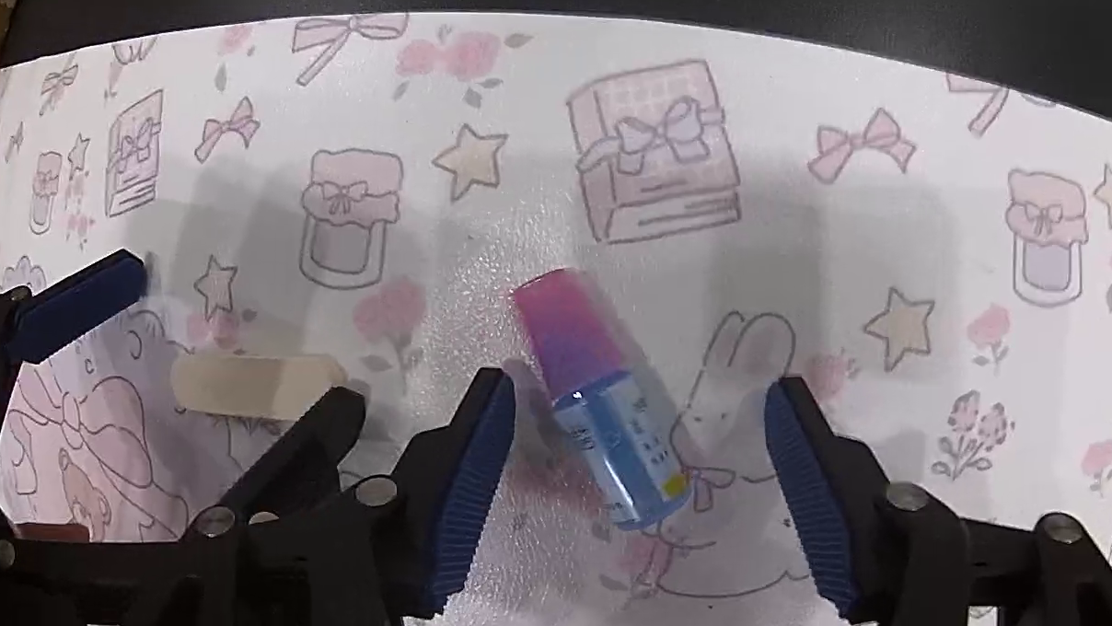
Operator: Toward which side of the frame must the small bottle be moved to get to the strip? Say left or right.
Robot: left
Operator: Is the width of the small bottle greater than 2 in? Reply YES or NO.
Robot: NO.
